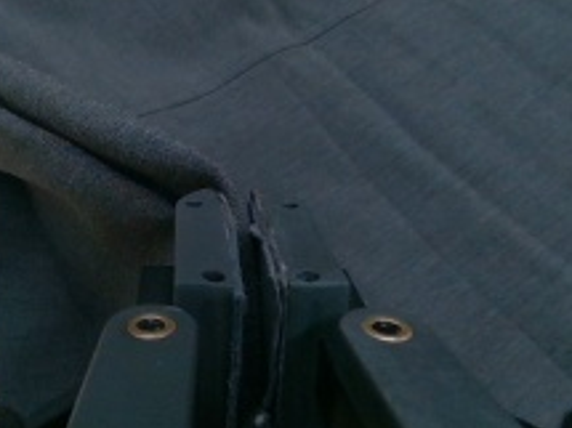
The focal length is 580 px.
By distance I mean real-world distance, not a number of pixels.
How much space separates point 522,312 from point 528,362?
0.019 m

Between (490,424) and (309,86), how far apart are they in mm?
211

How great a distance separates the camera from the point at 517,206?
25.0 centimetres

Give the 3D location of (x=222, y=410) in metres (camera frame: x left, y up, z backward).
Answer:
(0.009, -0.028, -0.081)

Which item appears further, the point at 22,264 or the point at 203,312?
the point at 22,264

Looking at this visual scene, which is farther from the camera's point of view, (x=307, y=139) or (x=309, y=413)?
(x=307, y=139)

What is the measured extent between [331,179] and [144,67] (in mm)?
91

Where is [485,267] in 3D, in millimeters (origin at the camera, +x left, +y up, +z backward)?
(-72, -20, -230)

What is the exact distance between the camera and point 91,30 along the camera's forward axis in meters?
0.243

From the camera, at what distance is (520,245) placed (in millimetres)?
238

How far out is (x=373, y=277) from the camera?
0.709 ft

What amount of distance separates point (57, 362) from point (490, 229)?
0.168 m

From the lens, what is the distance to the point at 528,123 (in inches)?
11.04

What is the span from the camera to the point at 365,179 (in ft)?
0.784

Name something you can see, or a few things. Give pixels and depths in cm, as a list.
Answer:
- skirt [427, 91]: 27.5 cm

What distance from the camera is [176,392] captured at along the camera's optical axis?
0.196 feet

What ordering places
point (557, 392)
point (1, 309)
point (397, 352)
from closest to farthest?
point (397, 352), point (1, 309), point (557, 392)

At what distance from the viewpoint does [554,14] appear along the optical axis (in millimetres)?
332
